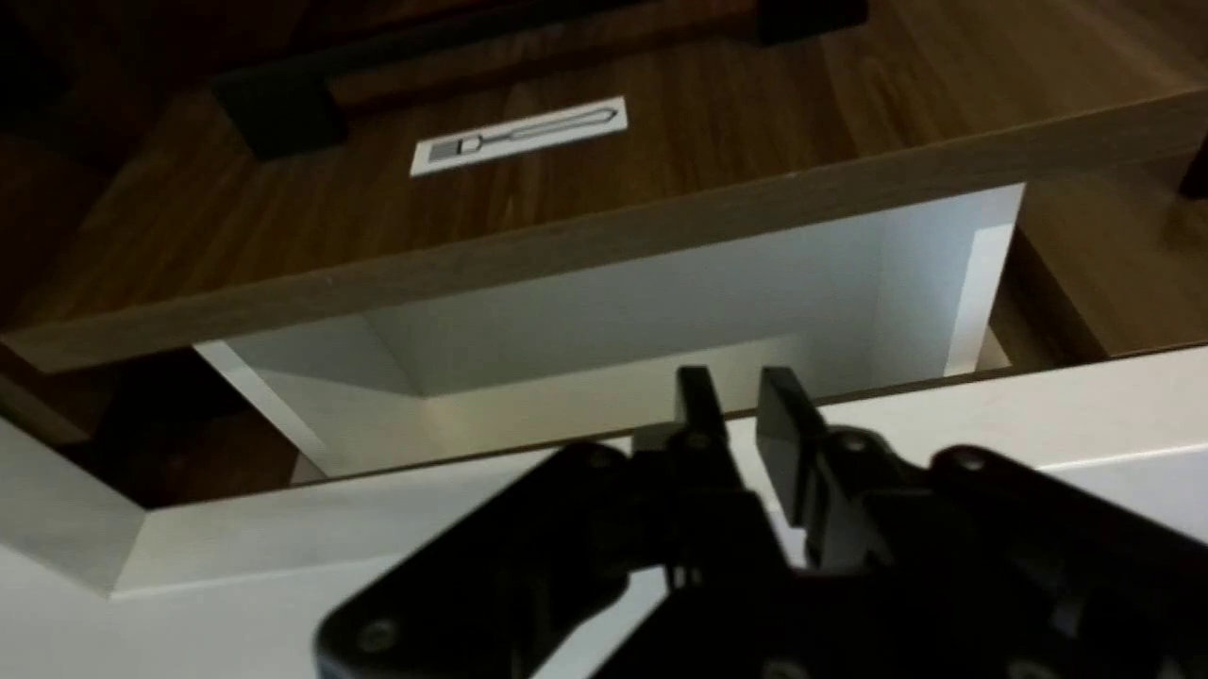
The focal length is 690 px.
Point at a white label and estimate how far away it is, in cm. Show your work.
Location: (519, 137)
Endpoints: (412, 161), (626, 112)
Span in pixels = sqrt((626 - 412)^2 + (161 - 112)^2) = 220 px
True span ≈ 7.3 cm
Distance = focal length * true span / span in pixels = 690 * 7.3 / 220 = 22.9 cm
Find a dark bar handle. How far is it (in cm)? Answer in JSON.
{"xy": [444, 39], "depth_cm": 22.2}
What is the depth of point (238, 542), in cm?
27.3
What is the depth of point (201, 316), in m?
0.21
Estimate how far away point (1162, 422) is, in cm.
22.9
